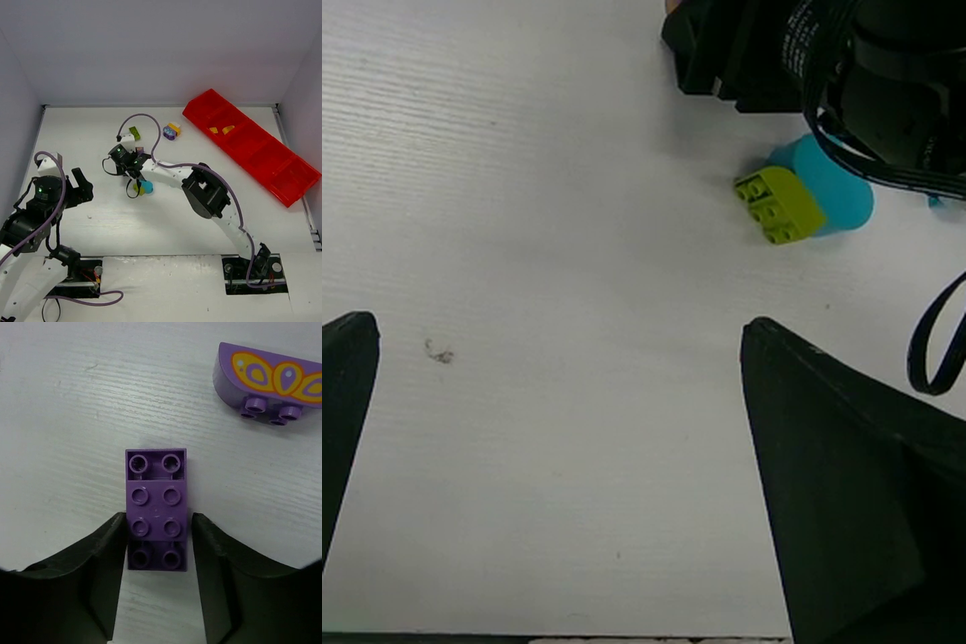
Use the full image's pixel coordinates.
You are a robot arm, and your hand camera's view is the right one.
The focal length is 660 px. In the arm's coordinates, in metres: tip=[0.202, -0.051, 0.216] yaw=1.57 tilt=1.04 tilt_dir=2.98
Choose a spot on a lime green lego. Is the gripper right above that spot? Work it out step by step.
Lime green lego: at (777, 203)
Spot straight below the gripper: (466, 338)
Error right in the picture ≈ 0.169 m
Error up in the picture ≈ 0.075 m
Picture right, in the arm's axes = (cos(yaw), sin(yaw)) = (cos(1.57), sin(1.57)) = (0.001, 1.000)
Picture up, in the arm's axes = (-sin(yaw), cos(yaw)) = (-1.000, 0.001)
Move = error right × picture right + error up × picture up = 0.169 × (0.001, 1.000) + 0.075 × (-1.000, 0.001) = (-0.075, 0.169) m
Target = tip + move = (0.202, -0.051) + (-0.075, 0.169) = (0.127, 0.118) m
Length of the move = √((-0.075)² + 0.169²) = 0.185 m
Lined up (within 0.02 m)? 0.185 ≥ 0.02, so no
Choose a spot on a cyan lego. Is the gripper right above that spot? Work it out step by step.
Cyan lego: at (836, 184)
Spot straight below the gripper: (466, 338)
Error right in the picture ≈ 0.205 m
Error up in the picture ≈ 0.087 m
Picture right, in the arm's axes = (cos(yaw), sin(yaw)) = (cos(1.57), sin(1.57)) = (0.001, 1.000)
Picture up, in the arm's axes = (-sin(yaw), cos(yaw)) = (-1.000, 0.001)
Move = error right × picture right + error up × picture up = 0.205 × (0.001, 1.000) + 0.087 × (-1.000, 0.001) = (-0.087, 0.205) m
Target = tip + move = (0.202, -0.051) + (-0.087, 0.205) = (0.115, 0.154) m
Length of the move = √((-0.087)² + 0.205²) = 0.223 m
Lined up (within 0.02 m)? 0.223 ≥ 0.02, so no
